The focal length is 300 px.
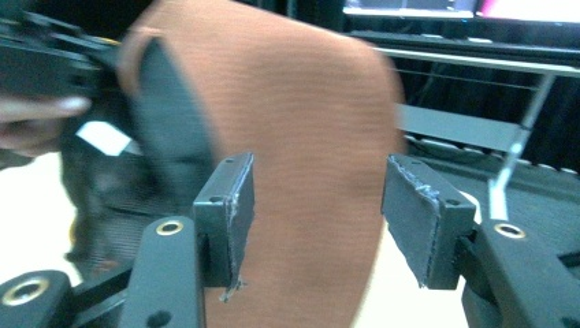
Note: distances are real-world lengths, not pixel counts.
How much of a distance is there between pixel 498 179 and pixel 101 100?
1.832 m

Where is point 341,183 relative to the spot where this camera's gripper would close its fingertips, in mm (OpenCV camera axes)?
(22, 3, 62)

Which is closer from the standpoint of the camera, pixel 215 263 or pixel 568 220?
pixel 215 263

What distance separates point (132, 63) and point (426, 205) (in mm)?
183

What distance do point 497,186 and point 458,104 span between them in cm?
53.2

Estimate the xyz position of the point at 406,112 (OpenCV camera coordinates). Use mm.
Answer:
(678, -299, 1699)

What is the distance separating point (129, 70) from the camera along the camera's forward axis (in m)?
0.182

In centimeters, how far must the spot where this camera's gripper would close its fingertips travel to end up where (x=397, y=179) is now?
3.1

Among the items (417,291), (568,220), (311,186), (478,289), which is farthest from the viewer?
(568,220)

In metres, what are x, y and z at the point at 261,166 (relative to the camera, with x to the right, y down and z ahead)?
(-0.015, 0.001, 0.171)

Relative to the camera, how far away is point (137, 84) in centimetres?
18.2

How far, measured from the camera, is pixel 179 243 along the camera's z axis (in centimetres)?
6.5

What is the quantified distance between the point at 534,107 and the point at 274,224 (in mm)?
1656

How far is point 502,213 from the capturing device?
141.3cm

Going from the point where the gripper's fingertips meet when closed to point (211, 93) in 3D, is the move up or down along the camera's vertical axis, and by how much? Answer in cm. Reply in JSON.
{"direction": "up", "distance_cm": 4.8}

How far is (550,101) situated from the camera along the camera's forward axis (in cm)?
170.0

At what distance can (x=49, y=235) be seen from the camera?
0.412 meters

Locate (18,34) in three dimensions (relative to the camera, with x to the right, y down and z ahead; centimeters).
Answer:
(-16.3, -7.9, 17.8)

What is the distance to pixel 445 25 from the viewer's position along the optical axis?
1.430 m

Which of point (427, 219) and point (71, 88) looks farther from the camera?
point (71, 88)

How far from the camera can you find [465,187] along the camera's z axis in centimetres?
164.0

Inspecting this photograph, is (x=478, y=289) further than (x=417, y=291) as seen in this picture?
No

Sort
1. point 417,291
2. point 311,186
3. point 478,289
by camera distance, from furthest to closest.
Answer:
point 417,291
point 311,186
point 478,289

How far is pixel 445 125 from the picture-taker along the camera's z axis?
5.343ft

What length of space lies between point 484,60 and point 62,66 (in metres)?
1.194

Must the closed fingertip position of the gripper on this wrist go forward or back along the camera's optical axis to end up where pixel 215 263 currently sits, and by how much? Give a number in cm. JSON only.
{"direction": "back", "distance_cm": 3.5}
